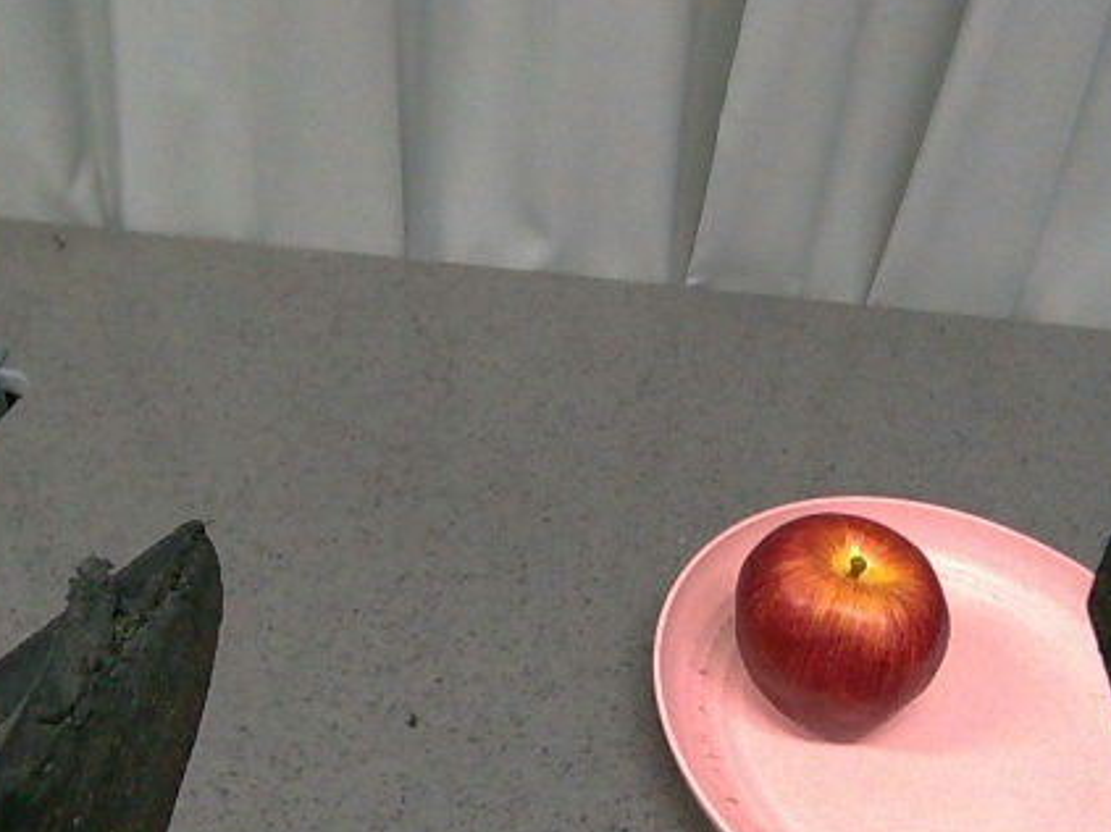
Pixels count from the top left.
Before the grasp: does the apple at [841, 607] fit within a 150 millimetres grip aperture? Yes.
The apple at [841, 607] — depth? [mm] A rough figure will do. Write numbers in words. Three hundred eighty-one millimetres.
